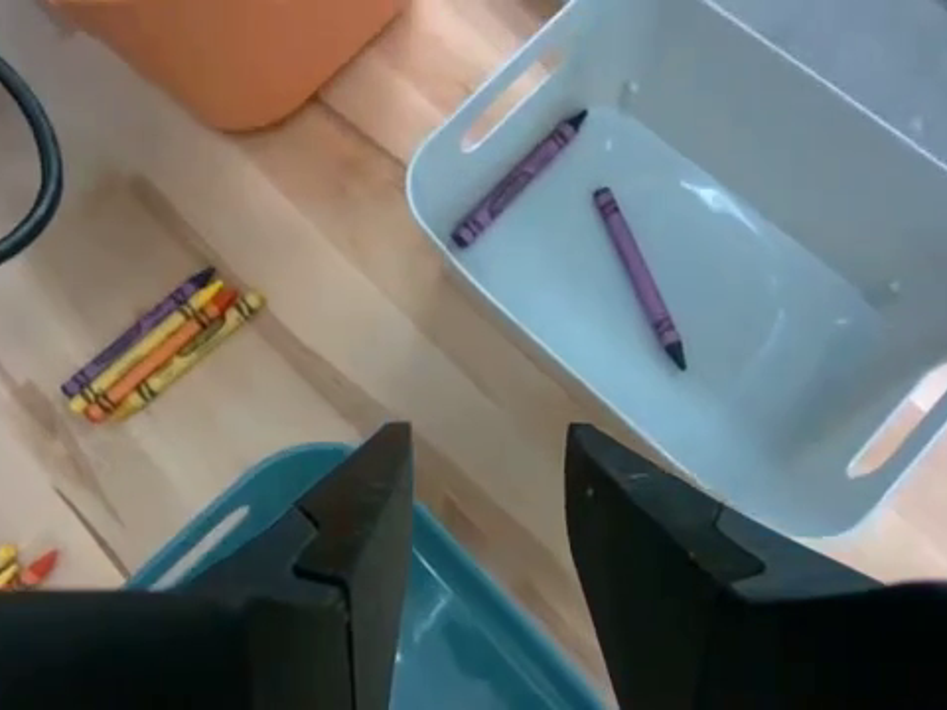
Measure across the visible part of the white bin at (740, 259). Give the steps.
Actual size ≈ 19.5 cm
Edges: (513, 58), (944, 425)
Size in pixels = √((944 − 513)² + (425 − 58)²) = 566 px
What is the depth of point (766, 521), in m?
0.212
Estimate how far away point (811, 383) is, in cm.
28.0
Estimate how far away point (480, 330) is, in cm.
30.3
